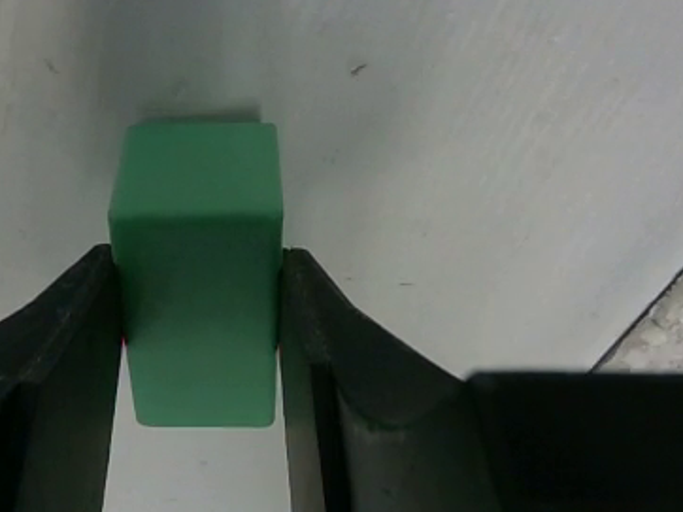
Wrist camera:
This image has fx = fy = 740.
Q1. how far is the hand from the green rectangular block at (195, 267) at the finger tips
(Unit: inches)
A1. approximately 0.6 in

